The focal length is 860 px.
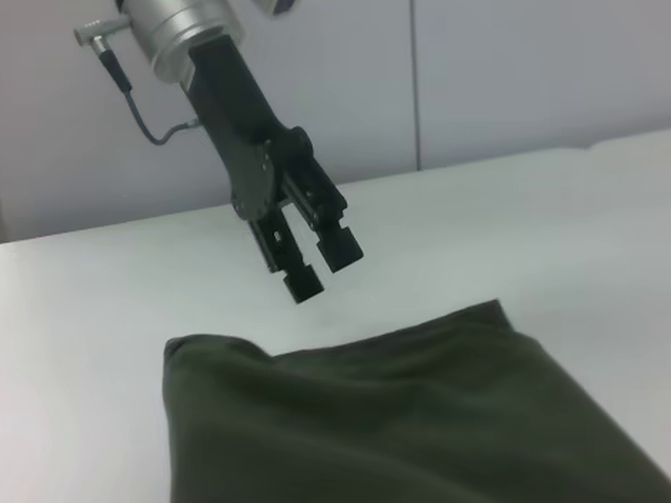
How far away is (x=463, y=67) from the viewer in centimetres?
84.4

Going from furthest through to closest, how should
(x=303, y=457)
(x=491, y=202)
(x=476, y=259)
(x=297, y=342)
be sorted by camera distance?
(x=491, y=202) → (x=476, y=259) → (x=297, y=342) → (x=303, y=457)

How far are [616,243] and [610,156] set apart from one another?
0.676ft

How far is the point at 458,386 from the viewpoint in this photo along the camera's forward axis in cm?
47.5

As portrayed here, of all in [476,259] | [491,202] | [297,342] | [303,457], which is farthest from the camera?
[491,202]

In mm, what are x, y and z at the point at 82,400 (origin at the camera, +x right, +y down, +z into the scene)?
(-152, 90, 521)

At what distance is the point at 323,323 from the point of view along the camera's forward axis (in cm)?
57.9

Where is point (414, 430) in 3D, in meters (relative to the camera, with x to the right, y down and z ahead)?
(0.040, 0.091, 0.443)

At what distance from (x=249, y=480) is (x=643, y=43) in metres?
0.66

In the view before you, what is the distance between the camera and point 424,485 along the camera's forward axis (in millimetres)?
405

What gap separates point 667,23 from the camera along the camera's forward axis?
34.28 inches

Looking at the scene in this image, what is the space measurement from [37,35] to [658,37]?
59.5cm

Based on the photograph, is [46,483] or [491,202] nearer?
[46,483]

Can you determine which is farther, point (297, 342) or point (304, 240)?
point (304, 240)

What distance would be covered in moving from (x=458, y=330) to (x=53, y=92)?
0.46 metres

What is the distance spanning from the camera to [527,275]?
617mm

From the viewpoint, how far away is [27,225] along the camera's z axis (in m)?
0.82

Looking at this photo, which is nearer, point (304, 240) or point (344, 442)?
point (344, 442)

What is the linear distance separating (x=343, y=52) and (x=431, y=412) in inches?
17.81

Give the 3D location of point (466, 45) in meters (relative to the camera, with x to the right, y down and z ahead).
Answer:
(0.126, -0.199, 0.836)

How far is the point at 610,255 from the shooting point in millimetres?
633

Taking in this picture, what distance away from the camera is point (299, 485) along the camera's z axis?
1.347 ft

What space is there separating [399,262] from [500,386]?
19.9 cm
